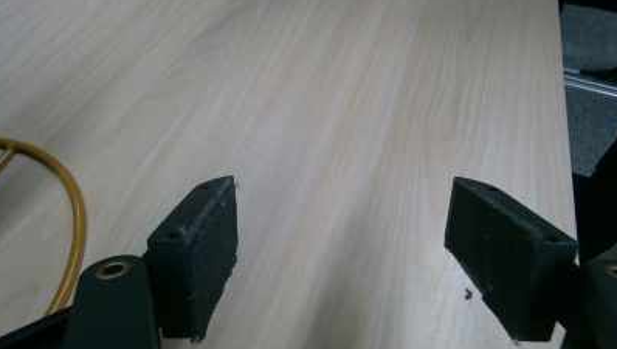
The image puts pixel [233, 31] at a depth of 24.7 centimeters.
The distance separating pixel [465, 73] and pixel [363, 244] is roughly 14.6 centimeters.
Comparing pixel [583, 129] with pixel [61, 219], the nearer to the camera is pixel [61, 219].
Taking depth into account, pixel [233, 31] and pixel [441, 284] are 21.6 centimeters apart.
